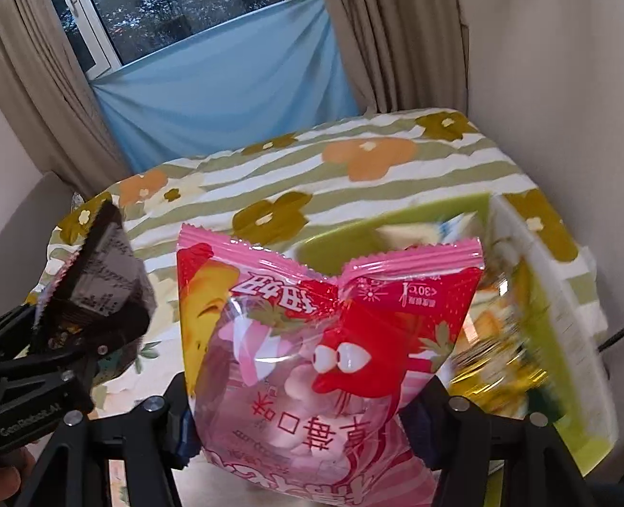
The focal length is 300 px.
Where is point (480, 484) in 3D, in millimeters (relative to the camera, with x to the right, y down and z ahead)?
(39, 51, 42)

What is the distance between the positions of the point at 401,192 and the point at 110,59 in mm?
1499

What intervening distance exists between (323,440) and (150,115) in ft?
5.363

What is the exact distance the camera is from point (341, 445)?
7.3 centimetres

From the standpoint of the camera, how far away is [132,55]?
995mm

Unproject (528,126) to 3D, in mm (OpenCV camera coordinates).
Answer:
(761, -461, 754)

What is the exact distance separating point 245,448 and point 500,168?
94.3 cm

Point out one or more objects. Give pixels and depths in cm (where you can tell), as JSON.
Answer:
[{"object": "green box", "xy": [556, 355]}, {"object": "pink strawberry snack bag", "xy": [322, 355], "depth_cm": 7.3}]

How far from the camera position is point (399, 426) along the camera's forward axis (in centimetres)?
7.7

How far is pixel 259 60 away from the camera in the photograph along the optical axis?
1.145m

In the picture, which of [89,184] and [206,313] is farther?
[89,184]

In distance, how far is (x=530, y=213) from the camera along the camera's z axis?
604 millimetres

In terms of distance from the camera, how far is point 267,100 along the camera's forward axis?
4.258ft

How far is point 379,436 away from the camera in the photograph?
7.5cm

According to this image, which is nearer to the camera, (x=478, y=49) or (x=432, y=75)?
(x=478, y=49)

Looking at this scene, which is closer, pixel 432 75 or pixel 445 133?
pixel 445 133

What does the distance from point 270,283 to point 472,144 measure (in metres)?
1.010

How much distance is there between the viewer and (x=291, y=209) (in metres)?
0.825
